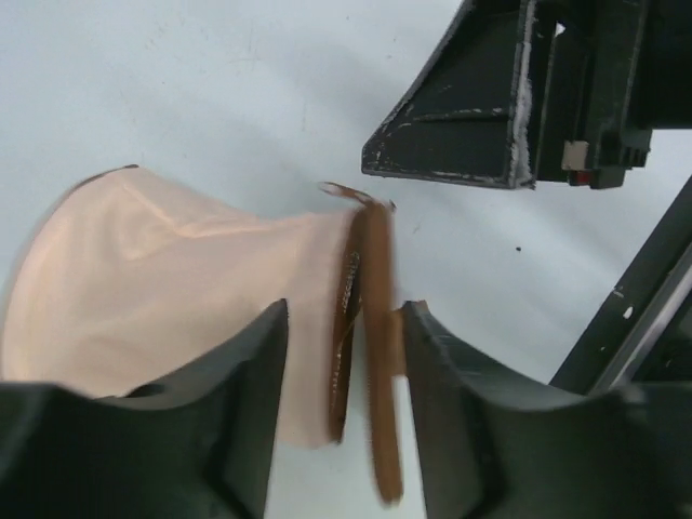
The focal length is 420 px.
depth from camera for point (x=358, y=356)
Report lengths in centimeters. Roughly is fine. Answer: around 33 cm
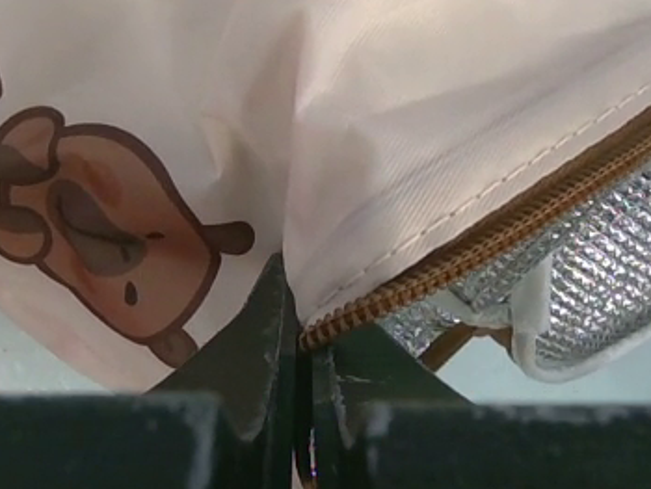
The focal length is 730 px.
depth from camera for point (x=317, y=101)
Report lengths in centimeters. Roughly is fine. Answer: around 11 cm
